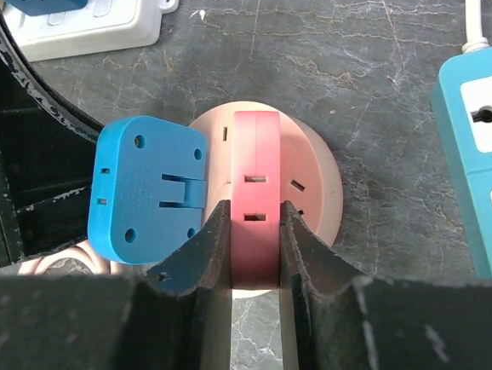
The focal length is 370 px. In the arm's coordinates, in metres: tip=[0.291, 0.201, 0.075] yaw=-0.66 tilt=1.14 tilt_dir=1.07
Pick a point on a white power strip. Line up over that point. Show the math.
White power strip: at (117, 22)
Spot straight below the gripper: (256, 208)
Error right in the picture: about -0.112 m
Error up in the picture: about 0.132 m
Picture right, in the arm's axes = (cos(yaw), sin(yaw)) = (cos(-0.66), sin(-0.66)) = (0.790, -0.613)
Picture up, in the arm's axes = (-sin(yaw), cos(yaw)) = (0.613, 0.790)
Move = error right * picture right + error up * picture up = -0.112 * (0.790, -0.613) + 0.132 * (0.613, 0.790) = (-0.008, 0.173) m
Target = tip + move = (0.291, 0.201) + (-0.008, 0.173) = (0.283, 0.374) m
Distance to move = sqrt((-0.008)^2 + 0.173^2) = 0.173 m
Already lined up (within 0.02 m)? 0.173 >= 0.02, so no
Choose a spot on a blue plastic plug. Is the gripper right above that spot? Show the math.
Blue plastic plug: at (150, 161)
Spot straight below the gripper: (256, 208)
Error right in the picture: about -0.045 m
Error up in the picture: about 0.020 m
Picture right, in the arm's axes = (cos(yaw), sin(yaw)) = (cos(-0.66), sin(-0.66)) = (0.790, -0.613)
Picture up, in the arm's axes = (-sin(yaw), cos(yaw)) = (0.613, 0.790)
Move = error right * picture right + error up * picture up = -0.045 * (0.790, -0.613) + 0.020 * (0.613, 0.790) = (-0.023, 0.043) m
Target = tip + move = (0.291, 0.201) + (-0.023, 0.043) = (0.268, 0.244) m
Distance to move = sqrt((-0.023)^2 + 0.043^2) = 0.049 m
Lined up (within 0.02 m)? 0.049 >= 0.02, so no
